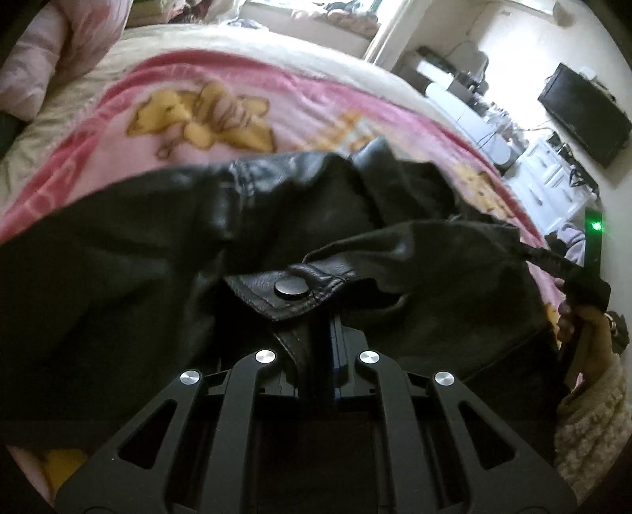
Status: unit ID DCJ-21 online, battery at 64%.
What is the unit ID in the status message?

DCJ-21

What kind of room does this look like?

It looks like a bedroom, with a bed in the foreground and a window behind it.

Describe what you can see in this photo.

A black leather-like garment is spread over a pink blanket with yellow cartoon figures, with dark gripper fingers in front of it. On the right, a hand holds a black device with a green light. Behind are a white chest of drawers, a dark wall-mounted screen and a bright window.

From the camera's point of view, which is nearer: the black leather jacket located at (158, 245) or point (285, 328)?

point (285, 328)

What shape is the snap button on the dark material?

The snap button is round.

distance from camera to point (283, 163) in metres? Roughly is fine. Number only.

0.18

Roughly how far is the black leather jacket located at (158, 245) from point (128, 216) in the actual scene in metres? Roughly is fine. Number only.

0.03

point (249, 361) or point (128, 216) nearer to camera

point (249, 361)

